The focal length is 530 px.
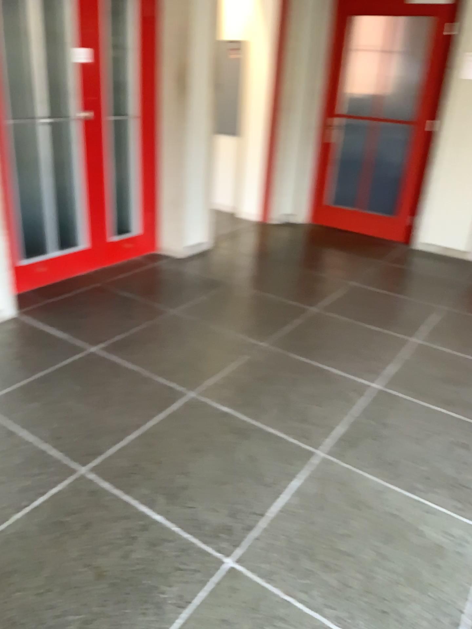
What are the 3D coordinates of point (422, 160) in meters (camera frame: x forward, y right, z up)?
(4.90, 1.72, 1.42)

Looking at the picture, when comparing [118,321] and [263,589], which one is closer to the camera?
[263,589]

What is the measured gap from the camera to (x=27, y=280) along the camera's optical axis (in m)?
3.45

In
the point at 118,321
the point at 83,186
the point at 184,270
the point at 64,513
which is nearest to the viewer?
the point at 64,513

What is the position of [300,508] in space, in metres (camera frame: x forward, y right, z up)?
(1.94, 0.23, -0.72)

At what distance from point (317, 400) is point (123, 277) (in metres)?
1.92

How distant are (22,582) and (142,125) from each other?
3467 millimetres

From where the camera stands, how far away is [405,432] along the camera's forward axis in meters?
2.41

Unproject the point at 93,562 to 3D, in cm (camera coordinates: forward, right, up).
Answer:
(167, -45, -79)

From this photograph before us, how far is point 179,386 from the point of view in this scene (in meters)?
2.61

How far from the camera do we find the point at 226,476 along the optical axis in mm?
2062

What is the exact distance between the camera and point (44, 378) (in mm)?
2592

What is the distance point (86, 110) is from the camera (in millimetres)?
3500

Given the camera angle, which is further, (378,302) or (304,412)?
(378,302)

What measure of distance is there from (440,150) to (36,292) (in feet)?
11.9

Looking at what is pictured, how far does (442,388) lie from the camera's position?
109 inches

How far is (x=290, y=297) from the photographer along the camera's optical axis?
377 centimetres

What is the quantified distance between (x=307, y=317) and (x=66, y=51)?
88.2 inches

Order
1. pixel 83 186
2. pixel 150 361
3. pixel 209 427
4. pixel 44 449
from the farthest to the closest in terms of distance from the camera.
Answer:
pixel 83 186 > pixel 150 361 > pixel 209 427 > pixel 44 449

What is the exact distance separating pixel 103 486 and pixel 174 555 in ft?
1.35

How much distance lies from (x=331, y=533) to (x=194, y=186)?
3123 mm

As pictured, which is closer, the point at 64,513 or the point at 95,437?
the point at 64,513

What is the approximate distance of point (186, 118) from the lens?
13.3ft
